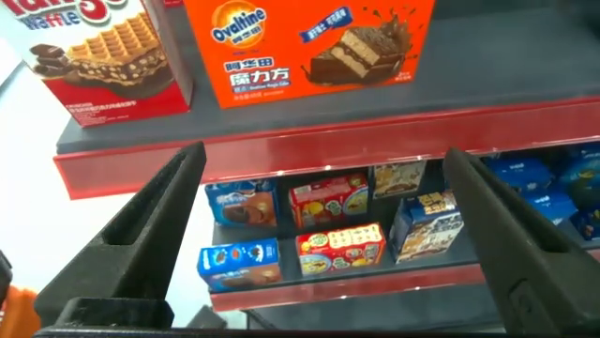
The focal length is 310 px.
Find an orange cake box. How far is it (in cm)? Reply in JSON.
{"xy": [309, 47], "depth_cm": 23.6}
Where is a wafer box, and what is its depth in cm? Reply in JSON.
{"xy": [103, 56], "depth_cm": 22.5}
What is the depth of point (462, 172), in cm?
11.3
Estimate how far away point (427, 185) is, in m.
0.647
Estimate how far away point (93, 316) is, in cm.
6.2
